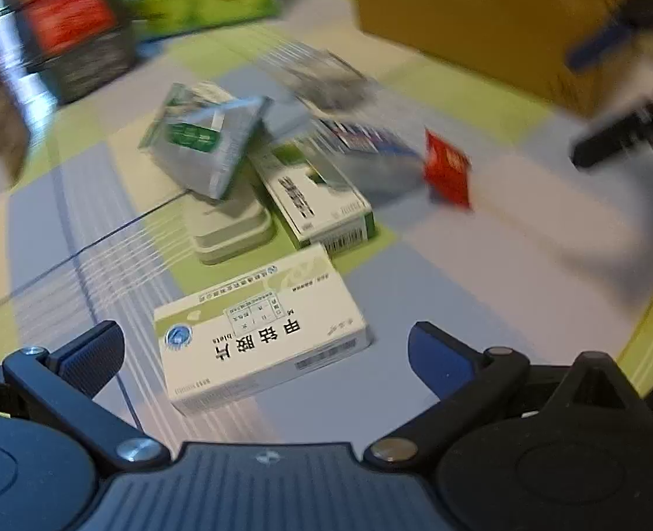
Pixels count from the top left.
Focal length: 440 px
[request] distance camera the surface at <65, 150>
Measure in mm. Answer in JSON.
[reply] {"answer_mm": 469}
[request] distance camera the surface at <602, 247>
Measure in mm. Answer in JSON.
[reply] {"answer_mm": 281}
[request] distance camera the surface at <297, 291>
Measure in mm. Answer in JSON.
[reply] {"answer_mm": 271}
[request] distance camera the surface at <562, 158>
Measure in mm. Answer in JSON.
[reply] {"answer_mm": 341}
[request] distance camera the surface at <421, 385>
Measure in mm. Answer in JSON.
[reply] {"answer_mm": 247}
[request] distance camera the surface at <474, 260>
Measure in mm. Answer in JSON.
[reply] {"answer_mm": 295}
